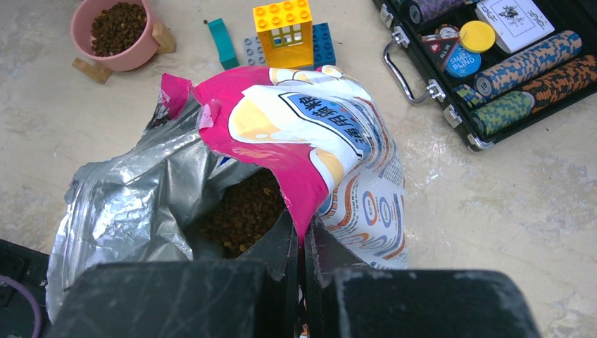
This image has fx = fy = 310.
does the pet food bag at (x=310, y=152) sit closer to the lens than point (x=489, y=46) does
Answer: yes
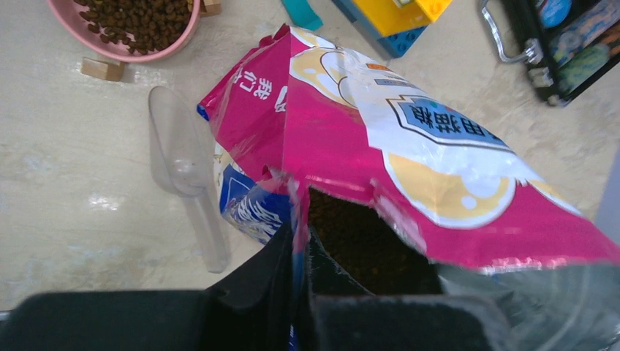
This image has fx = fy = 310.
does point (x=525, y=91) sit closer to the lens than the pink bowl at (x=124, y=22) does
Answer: no
